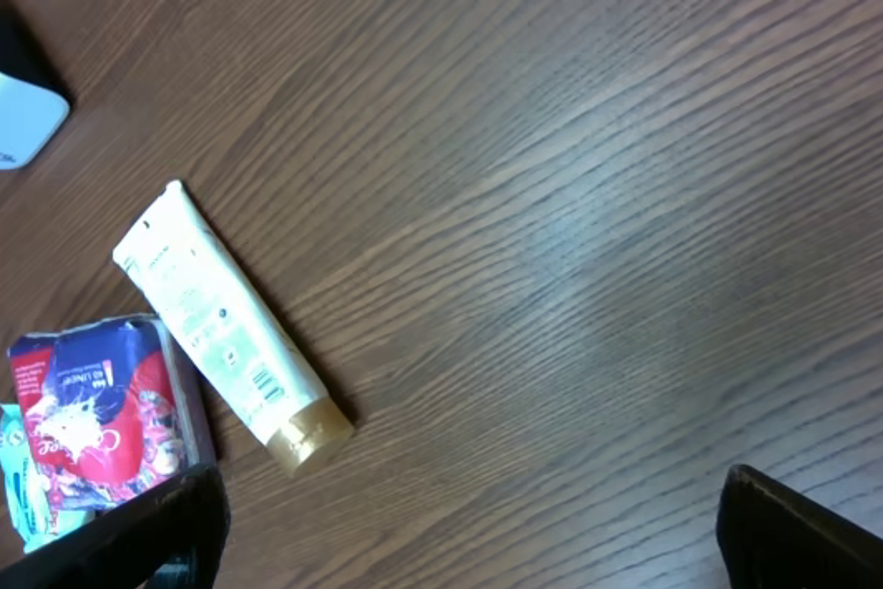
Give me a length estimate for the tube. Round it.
21 centimeters
